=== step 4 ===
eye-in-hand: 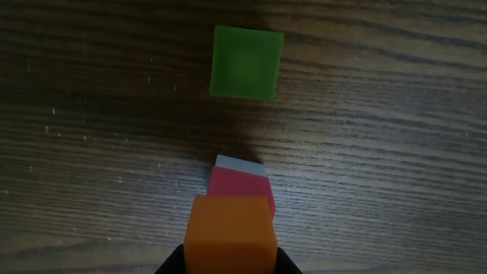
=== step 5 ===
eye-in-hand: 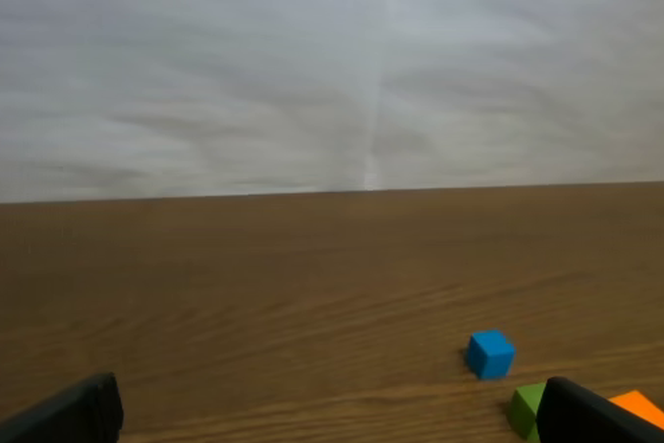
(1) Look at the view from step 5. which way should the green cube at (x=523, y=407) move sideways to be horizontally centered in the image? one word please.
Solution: Left.
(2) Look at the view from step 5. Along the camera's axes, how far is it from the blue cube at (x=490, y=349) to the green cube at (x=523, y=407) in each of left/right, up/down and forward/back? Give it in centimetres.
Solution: Right: 0.6 centimeters; down: 2.9 centimeters; back: 4.5 centimeters.
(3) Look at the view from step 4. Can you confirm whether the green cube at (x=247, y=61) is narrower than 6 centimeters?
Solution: Yes.
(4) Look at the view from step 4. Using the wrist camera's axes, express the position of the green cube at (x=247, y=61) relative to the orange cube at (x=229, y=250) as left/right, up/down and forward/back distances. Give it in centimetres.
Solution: Right: 0.7 centimeters; up: 6.3 centimeters; forward: 2.7 centimeters.
